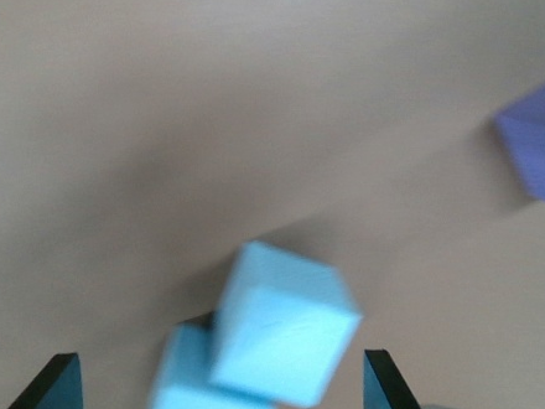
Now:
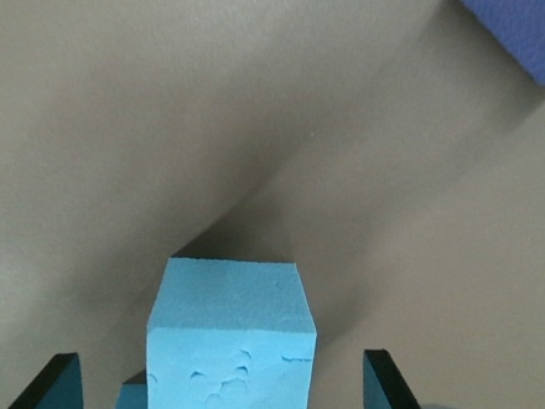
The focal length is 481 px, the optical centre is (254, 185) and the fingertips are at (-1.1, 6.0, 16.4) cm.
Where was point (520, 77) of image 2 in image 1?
[517, 186]
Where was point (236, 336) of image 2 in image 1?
[300, 306]
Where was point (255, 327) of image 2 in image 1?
[314, 303]
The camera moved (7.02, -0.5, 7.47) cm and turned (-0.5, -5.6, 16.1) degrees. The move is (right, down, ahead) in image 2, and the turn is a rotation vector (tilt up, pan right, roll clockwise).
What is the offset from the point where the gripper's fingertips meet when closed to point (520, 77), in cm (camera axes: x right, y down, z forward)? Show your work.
In image 1: (517, 186)
Lens distortion: small
With the camera's turn undone = (517, 186) rotated by (0.5, 5.6, -16.1) degrees = (570, 97)
Parallax in x = 570 - 520 = 50 px
Pixels from centre = 570 - 254 = 316 px
Depth = (focal length * move right - pixels from centre * move ahead) / parallax = (481 * 7.02 - 316 * 7.47) / 50 = (3376.62 - 2360.52) / 50 = 1016.1 / 50 = 20.3 cm
Right of the camera = (x - centre x) * depth / focal length = (520 - 254) * 20.3 / 481 = 11.2 cm
Down from the camera = (y - centre y) * depth / focal length = (77 - 185) * 20.3 / 481 = -4.6 cm
From the fingertips = (right, down, depth) - fingertips = (11.2, -4.6, 20.3) - (-1.1, 6.0, 16.4) = (12.3, -10.6, 3.9) cm
Would closing now pinch that exact spot? no
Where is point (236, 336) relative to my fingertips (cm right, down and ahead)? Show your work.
In image 1: (300, 306)
Lens distortion: small
With the camera's turn undone = (300, 306) rotated by (0.5, 5.6, -16.1) degrees = (379, 279)
Parallax in x = 379 - 236 = 143 px
Pixels from centre = 379 - 254 = 125 px
Depth = (focal length * move right - pixels from centre * move ahead) / parallax = (481 * 7.02 - 125 * 7.47) / 143 = (3376.62 - 933.75) / 143 = 2442.87 / 143 = 17.1 cm
Right of the camera = (x - centre x) * depth / focal length = (236 - 254) * 17.1 / 481 = -0.6 cm
Down from the camera = (y - centre y) * depth / focal length = (336 - 185) * 17.1 / 481 = 5.4 cm
From the fingertips = (right, down, depth) - fingertips = (-0.6, 5.4, 17.1) - (-1.1, 6.0, 16.4) = (0.5, -0.6, 0.7) cm
Would closing now pinch that exact spot? maybe
